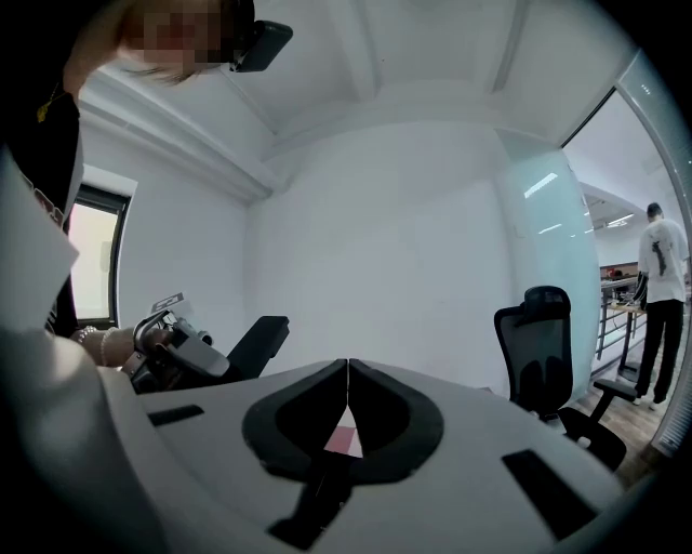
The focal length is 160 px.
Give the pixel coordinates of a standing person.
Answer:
[663,291]

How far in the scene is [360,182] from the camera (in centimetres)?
111.5

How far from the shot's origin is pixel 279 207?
134.2cm

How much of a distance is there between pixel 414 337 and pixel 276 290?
109.9 cm

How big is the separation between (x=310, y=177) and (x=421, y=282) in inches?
47.45

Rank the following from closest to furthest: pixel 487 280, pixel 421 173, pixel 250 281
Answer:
1. pixel 487 280
2. pixel 421 173
3. pixel 250 281

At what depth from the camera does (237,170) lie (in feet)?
3.421

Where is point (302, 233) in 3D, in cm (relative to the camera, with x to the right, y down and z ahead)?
(-36.7, -33.6, 124.2)

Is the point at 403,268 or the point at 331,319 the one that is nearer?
the point at 403,268

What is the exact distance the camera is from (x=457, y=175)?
90.1cm

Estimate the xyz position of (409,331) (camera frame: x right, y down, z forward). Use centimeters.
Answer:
(37.5, 34.8, 95.5)

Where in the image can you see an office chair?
[541,347]

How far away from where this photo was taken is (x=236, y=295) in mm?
1359

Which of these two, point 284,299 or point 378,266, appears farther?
point 284,299

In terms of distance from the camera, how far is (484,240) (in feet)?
2.752

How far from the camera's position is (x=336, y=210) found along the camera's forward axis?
3.804 feet

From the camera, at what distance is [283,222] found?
4.301 feet

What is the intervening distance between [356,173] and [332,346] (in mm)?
1297

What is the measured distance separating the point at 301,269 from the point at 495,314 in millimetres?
1233
